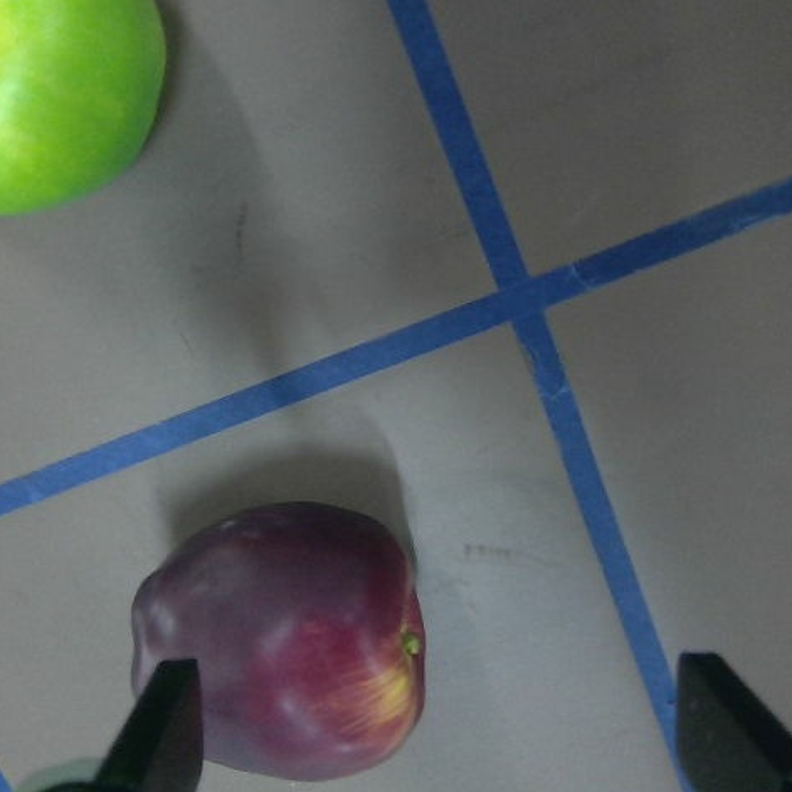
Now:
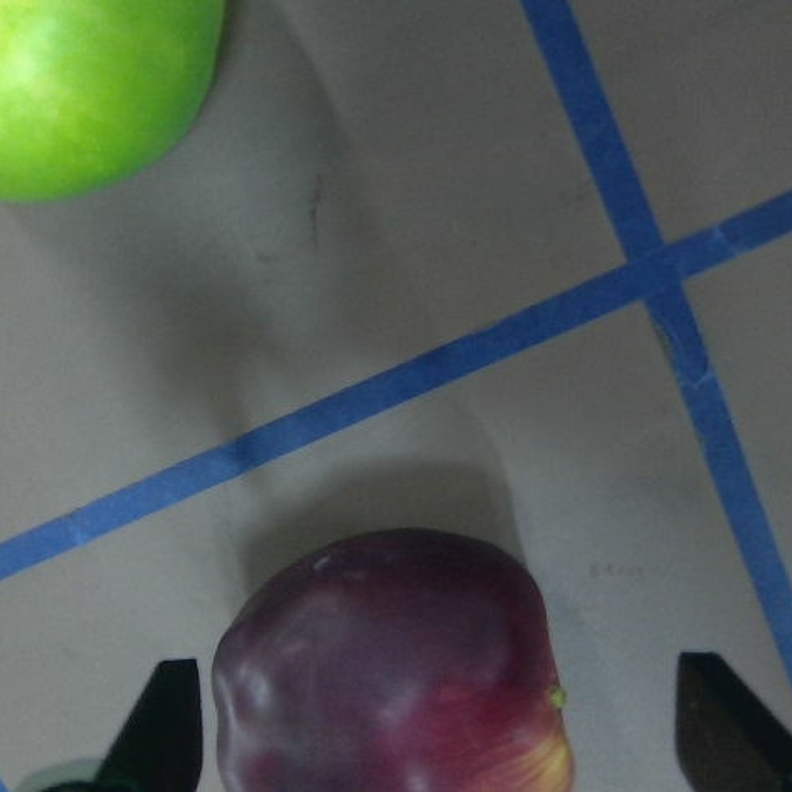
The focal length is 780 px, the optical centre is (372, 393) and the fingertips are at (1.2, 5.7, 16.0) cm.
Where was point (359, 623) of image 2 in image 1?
[249, 571]
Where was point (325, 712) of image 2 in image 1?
[216, 640]
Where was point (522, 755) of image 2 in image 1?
[367, 680]
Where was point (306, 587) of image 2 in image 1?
[212, 543]
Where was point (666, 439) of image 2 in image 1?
[529, 441]
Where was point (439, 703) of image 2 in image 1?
[304, 635]
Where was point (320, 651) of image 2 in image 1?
[216, 592]
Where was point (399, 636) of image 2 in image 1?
[280, 582]
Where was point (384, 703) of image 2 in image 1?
[261, 634]
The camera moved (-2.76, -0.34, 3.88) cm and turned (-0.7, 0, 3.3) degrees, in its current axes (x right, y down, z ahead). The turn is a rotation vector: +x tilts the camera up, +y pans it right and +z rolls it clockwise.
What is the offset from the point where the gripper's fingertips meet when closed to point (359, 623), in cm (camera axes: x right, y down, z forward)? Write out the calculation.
Match in image 1: (249, 571)
Lens distortion: small
Corrected for the turn = (249, 571) rotated by (0.7, 0, -3.3) degrees = (259, 568)
Parallax in x = 259 - 359 = -100 px
Pixels from centre = 259 - 372 = -113 px
Depth = (focal length × move right - pixels from centre × move ahead) / parallax = (780 × (-2.76) - (-113) × 3.88) / (-100) = (-2152.8 - (-438.44)) / (-100) = -1714.36 / (-100) = 17.1 cm
Right of the camera = (x - centre x) × depth / focal length = (359 - 372) × 17.1 / 780 = -0.3 cm
Down from the camera = (y - centre y) × depth / focal length = (623 - 393) × 17.1 / 780 = 5.0 cm
Offset = (right, down, depth) - fingertips = (-0.3, 5.0, 17.1) - (1.2, 5.7, 16.0) = (-1.5, -0.7, 1.1) cm
Would the fingertips close on that exact spot? maybe
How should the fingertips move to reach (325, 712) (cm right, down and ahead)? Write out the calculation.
Match in image 1: (216, 640)
Lens distortion: small
Corrected for the turn = (216, 640) rotated by (0.7, 0, -3.3) degrees = (231, 638)
Parallax in x = 231 - 325 = -94 px
Pixels from centre = 231 - 372 = -141 px
Depth = (focal length × move right - pixels from centre × move ahead) / parallax = (780 × (-2.76) - (-141) × 3.88) / (-94) = (-2152.8 - (-547.08)) / (-94) = -1605.72 / (-94) = 17.1 cm
Right of the camera = (x - centre x) × depth / focal length = (325 - 372) × 17.1 / 780 = -1.0 cm
Down from the camera = (y - centre y) × depth / focal length = (712 - 393) × 17.1 / 780 = 7.0 cm
Offset = (right, down, depth) - fingertips = (-1.0, 7.0, 17.1) - (1.2, 5.7, 16.0) = (-2.2, 1.3, 1.1) cm
Would the fingertips close on that exact spot? maybe
